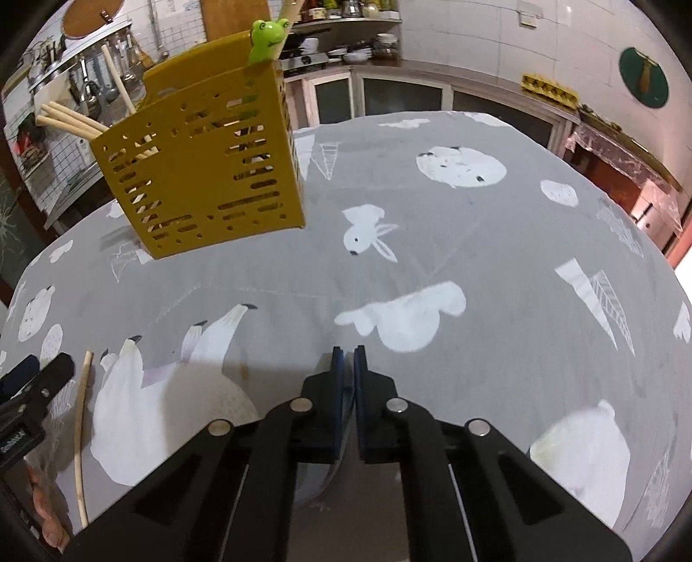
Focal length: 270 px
Prompt: Checking: how far is the spot at pixel x=126, y=315 from my camera right now?
A. 0.32 m
B. 0.16 m
C. 0.04 m
D. 0.08 m
Response: B

Prompt: Give an estimate of the distance between the spot at pixel x=530, y=393 and the spot at pixel x=126, y=315.
A. 0.29 m
B. 0.43 m
Response: A

Prompt: Which is closer: the spot at pixel x=235, y=257, the spot at pixel x=417, y=391?
A. the spot at pixel x=417, y=391
B. the spot at pixel x=235, y=257
Response: A

